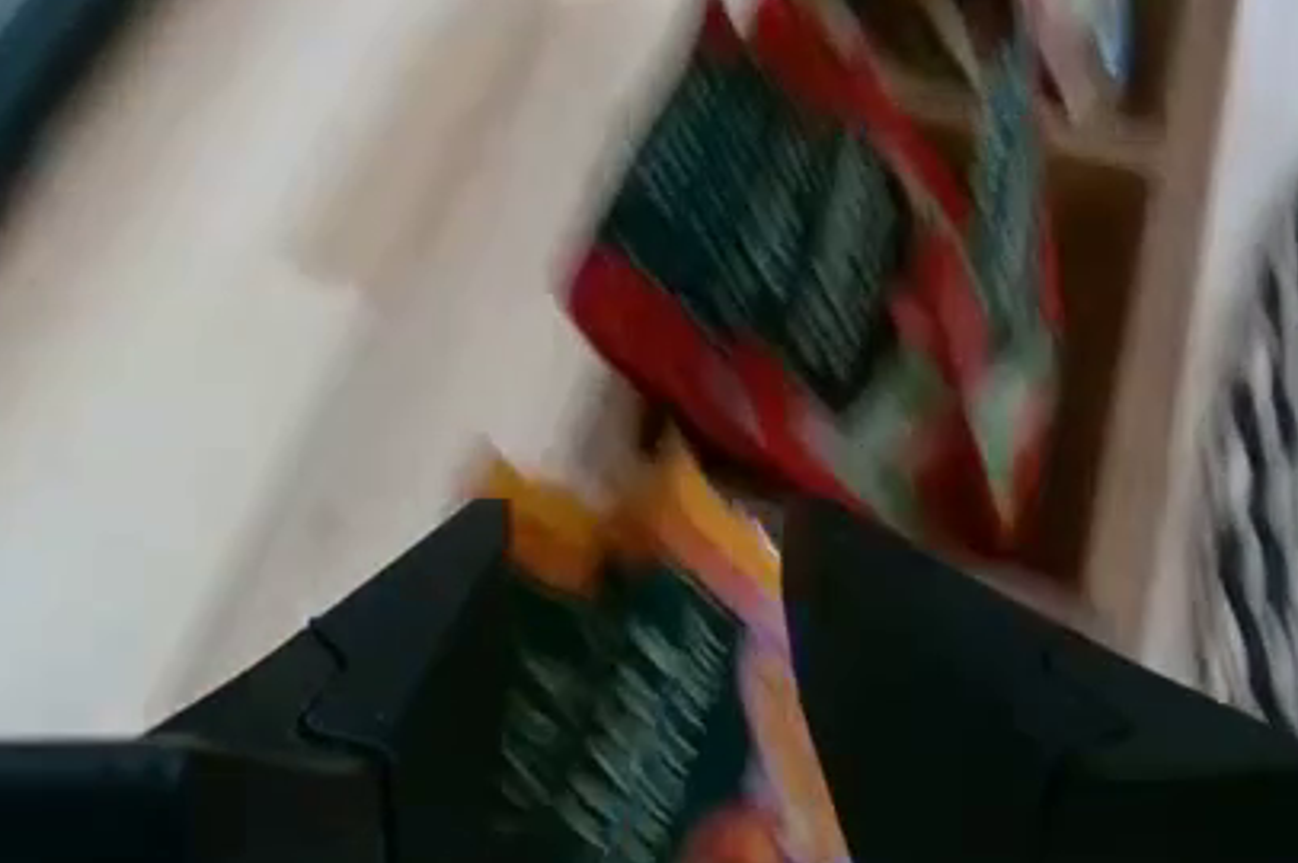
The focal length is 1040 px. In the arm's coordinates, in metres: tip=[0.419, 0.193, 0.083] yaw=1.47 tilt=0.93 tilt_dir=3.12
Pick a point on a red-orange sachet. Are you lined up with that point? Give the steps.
Red-orange sachet: at (631, 711)
Spot straight below the gripper: (661, 618)
Error right in the image: about -0.005 m
Error up in the image: about -0.011 m
Image right, in the arm's axes = (cos(yaw), sin(yaw)) = (cos(1.47), sin(1.47)) = (0.101, 0.995)
Image up, in the arm's axes = (-sin(yaw), cos(yaw)) = (-0.995, 0.101)
Move = error right * image right + error up * image up = -0.005 * (0.101, 0.995) + (-0.011) * (-0.995, 0.101) = (0.010, -0.006) m
Goal = tip + move = (0.419, 0.193) + (0.010, -0.006) = (0.429, 0.187) m
Length of the move = sqrt(0.010^2 + (-0.006)^2) = 0.012 m
Lined up (within 0.02 m)? 0.012 < 0.02, so yes
